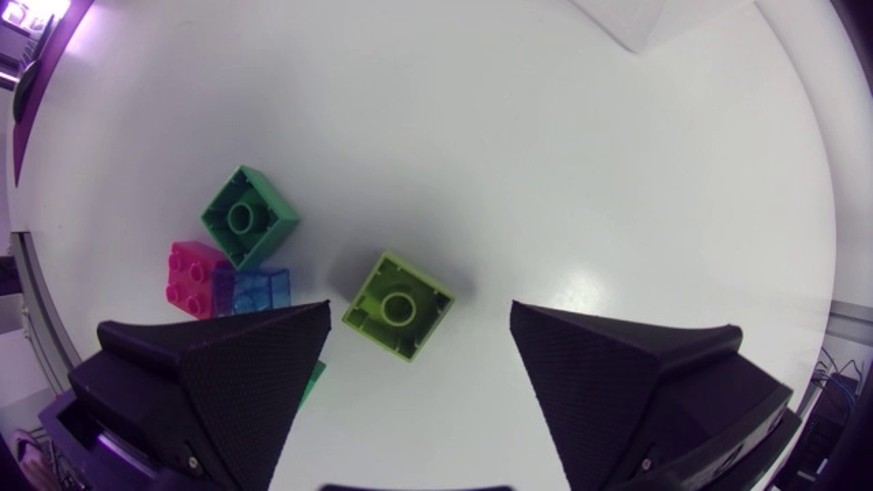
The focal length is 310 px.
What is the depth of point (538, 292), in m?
0.135
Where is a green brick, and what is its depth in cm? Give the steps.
Position in the image: (401, 304)
Endpoints: (364, 285), (433, 329)
Size in pixels = sqrt((433 - 364)^2 + (329 - 285)^2) = 82 px
Physical size: about 3.1 cm
Depth = focal length * physical size / size in pixels = 310 * 3.1 / 82 = 11.7 cm
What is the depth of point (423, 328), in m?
0.117
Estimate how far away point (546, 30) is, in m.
0.135
